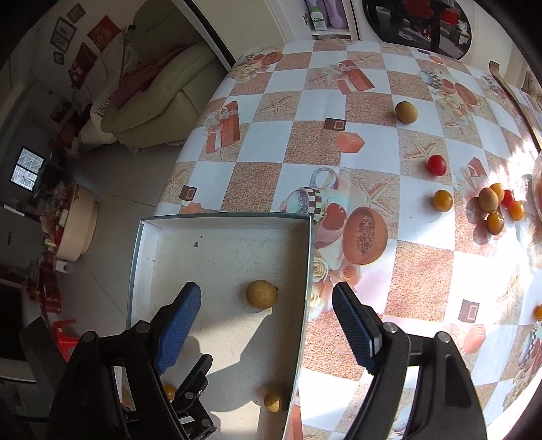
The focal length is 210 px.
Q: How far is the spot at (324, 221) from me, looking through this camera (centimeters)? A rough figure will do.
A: 19 cm
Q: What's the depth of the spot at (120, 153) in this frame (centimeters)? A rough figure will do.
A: 170 cm
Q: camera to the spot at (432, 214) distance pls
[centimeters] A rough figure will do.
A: 15 cm
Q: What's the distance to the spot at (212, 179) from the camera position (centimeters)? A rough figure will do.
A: 26 cm
